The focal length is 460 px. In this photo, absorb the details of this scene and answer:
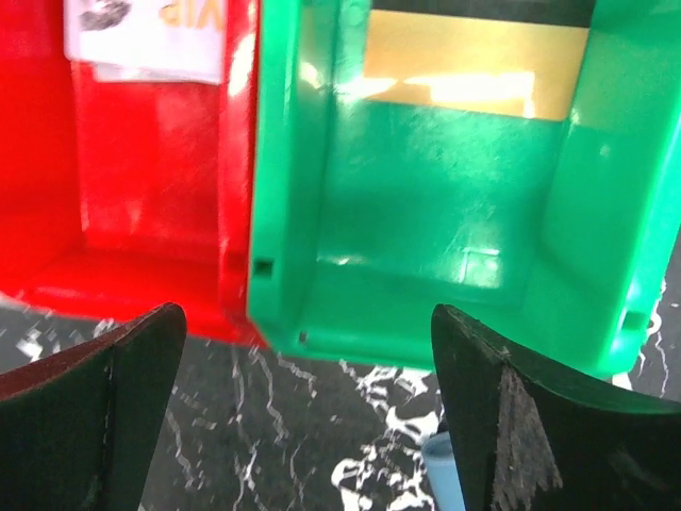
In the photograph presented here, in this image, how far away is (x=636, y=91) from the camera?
5.68 inches

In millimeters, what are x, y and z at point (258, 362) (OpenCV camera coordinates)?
(-45, 58, 247)

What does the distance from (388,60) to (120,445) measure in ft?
0.560

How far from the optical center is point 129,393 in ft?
0.350

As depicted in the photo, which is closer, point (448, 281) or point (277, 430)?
point (448, 281)

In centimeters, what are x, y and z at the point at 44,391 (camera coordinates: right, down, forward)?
(-5.0, 2.3, 7.6)

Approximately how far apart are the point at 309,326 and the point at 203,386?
0.338 feet

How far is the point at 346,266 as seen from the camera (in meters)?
0.223

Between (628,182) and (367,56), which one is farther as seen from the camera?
(367,56)

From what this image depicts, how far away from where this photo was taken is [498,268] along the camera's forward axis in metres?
0.216

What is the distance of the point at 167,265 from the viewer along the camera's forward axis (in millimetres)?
223

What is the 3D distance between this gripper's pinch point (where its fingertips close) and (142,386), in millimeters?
54

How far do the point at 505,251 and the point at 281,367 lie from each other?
128 millimetres

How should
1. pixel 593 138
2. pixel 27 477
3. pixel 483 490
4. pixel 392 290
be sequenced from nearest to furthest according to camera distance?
pixel 27 477 < pixel 483 490 < pixel 593 138 < pixel 392 290

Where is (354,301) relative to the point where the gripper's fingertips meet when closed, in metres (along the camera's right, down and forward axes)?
(0.018, 0.002, 0.058)

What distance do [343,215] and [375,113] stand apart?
0.048m

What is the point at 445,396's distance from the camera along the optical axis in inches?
5.29

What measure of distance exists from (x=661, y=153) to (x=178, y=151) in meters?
0.189

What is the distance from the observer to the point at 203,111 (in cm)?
20.9

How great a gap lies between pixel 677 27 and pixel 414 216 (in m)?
0.112

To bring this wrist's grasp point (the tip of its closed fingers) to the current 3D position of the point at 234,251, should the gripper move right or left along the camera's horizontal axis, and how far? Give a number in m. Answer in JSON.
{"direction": "left", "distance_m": 0.026}

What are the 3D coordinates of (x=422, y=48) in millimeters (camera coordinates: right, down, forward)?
(34, -86, 192)

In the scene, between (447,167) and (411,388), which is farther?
(411,388)

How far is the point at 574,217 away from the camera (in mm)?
178

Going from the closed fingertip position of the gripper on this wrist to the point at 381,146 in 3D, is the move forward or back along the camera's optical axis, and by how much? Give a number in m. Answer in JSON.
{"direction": "forward", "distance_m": 0.057}

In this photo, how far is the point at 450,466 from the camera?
0.228m

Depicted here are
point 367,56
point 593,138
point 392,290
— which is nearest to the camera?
point 593,138
